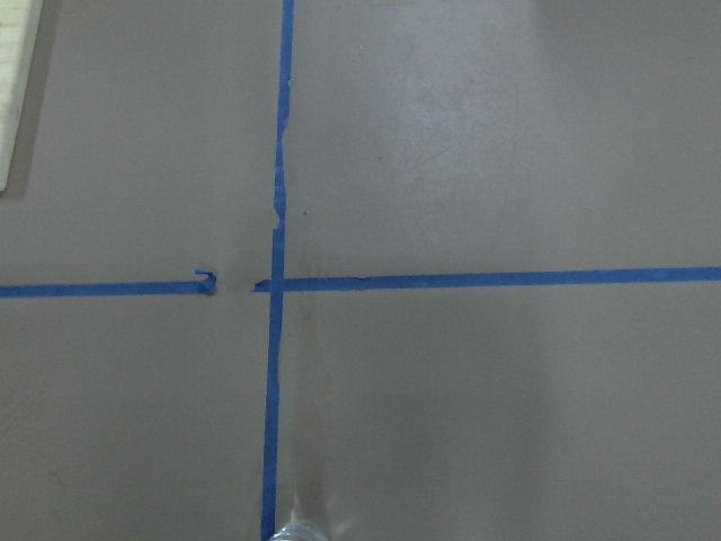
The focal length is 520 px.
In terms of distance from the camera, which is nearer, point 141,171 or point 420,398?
point 420,398

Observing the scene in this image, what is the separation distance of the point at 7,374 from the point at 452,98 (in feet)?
1.353

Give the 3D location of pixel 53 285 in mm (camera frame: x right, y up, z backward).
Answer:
(-246, -13, -415)

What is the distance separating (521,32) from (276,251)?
27.2 cm

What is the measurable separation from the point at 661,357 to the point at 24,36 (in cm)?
58.0

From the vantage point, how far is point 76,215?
428 mm

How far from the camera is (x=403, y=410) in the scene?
36.9cm

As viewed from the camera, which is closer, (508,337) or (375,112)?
(508,337)

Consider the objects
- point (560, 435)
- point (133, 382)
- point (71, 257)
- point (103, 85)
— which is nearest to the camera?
point (560, 435)

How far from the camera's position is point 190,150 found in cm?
43.3

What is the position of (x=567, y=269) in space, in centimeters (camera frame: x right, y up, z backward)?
(15.1, -0.1, -38.3)

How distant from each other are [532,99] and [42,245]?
41.4 centimetres

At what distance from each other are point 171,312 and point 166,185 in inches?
4.20

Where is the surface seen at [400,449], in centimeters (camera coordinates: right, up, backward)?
(2.7, -12.6, -36.3)

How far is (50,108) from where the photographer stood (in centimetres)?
45.4

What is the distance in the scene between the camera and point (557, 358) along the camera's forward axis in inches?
14.52

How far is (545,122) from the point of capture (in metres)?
0.412

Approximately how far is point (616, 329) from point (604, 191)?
0.105m

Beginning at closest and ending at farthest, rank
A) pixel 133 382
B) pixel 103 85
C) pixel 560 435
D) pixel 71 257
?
1. pixel 560 435
2. pixel 133 382
3. pixel 71 257
4. pixel 103 85

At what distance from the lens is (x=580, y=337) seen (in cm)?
37.1

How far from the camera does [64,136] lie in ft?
1.463

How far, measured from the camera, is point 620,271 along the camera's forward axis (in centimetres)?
38.0
